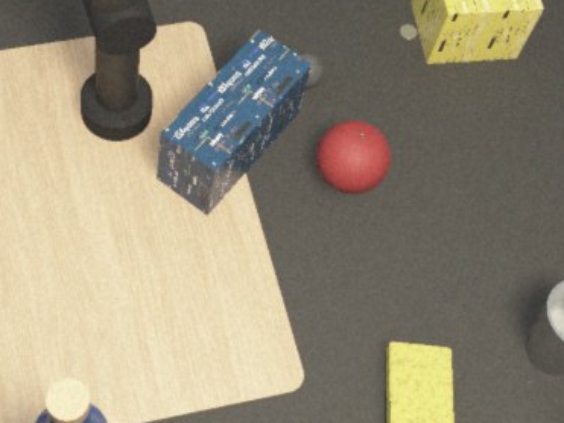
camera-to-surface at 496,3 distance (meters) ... 1.17
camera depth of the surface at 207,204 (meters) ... 1.09
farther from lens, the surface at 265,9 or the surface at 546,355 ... surface at 265,9
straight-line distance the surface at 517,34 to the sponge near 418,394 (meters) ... 0.41
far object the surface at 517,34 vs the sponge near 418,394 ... surface at 517,34
